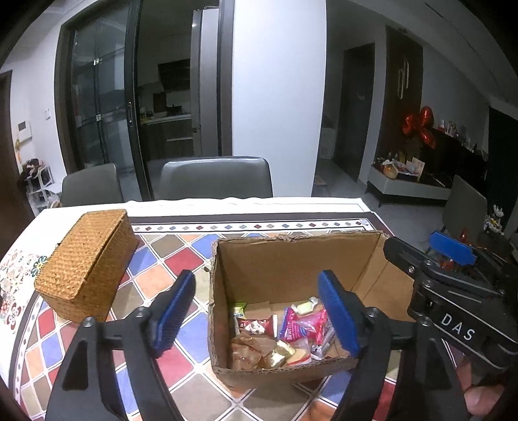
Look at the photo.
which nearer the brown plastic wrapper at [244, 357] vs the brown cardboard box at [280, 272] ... brown plastic wrapper
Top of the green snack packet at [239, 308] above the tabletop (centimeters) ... 2.8
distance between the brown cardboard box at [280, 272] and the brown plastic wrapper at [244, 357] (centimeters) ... 12.0
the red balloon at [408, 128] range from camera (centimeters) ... 167.7
